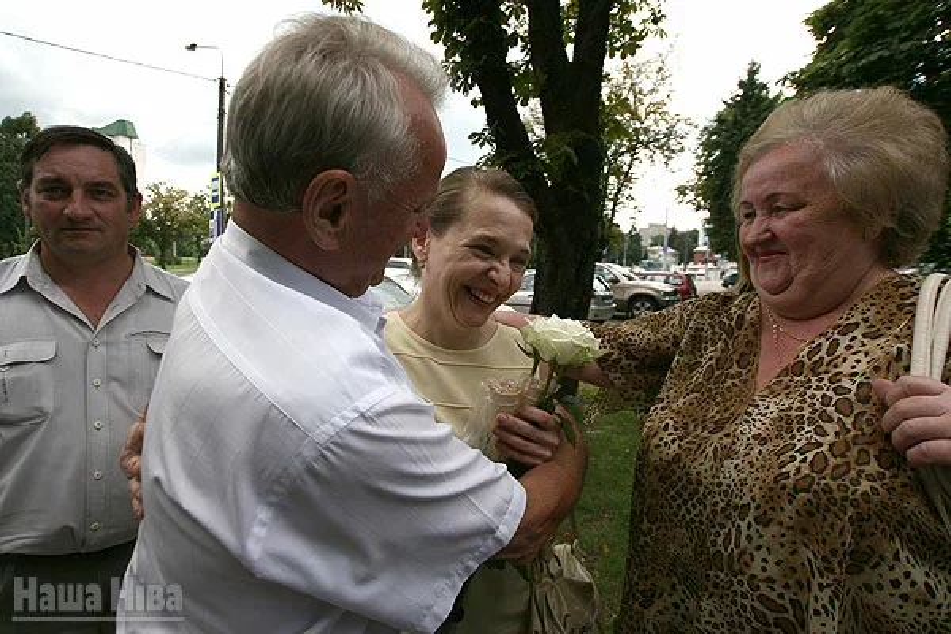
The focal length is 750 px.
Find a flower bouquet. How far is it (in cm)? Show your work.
Pixel: (538, 384)
Opposite edges: (469, 444), (582, 325)
Span in the image = √((582 - 469)² + (444 - 325)²) = 164 px
Real span ≈ 19.0 cm
Depth = focal length · real span / span in the image = 750 · 19.0 / 164 = 86.9 cm
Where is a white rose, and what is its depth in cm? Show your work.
Pixel: (561, 341)
Opposite edges: (522, 330), (603, 352)
Span in the image = √((603 - 522)² + (352 - 330)²) = 84 px
Real span ≈ 9.5 cm
Depth = focal length · real span / span in the image = 750 · 9.5 / 84 = 84.8 cm
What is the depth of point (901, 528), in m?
0.785
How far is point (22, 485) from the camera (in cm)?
105.6
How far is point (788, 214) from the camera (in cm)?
86.3
